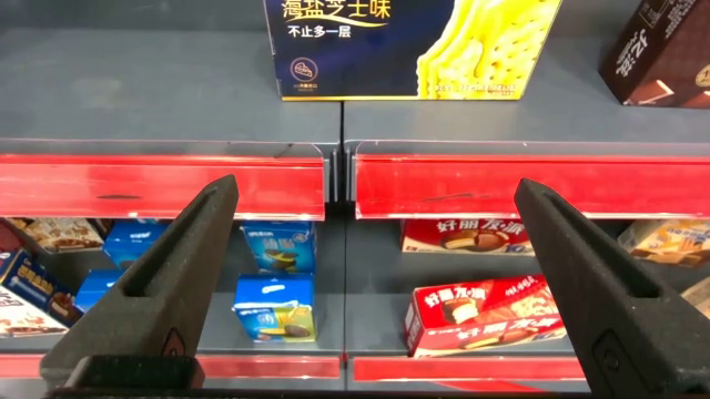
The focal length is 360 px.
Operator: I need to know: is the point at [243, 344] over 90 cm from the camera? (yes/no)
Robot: No.
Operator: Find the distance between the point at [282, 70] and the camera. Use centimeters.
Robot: 22.2 cm.
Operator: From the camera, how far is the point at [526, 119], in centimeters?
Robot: 22.8 cm.
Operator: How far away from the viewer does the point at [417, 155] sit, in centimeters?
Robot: 21.5 cm.
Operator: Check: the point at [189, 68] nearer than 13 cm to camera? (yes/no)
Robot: No.
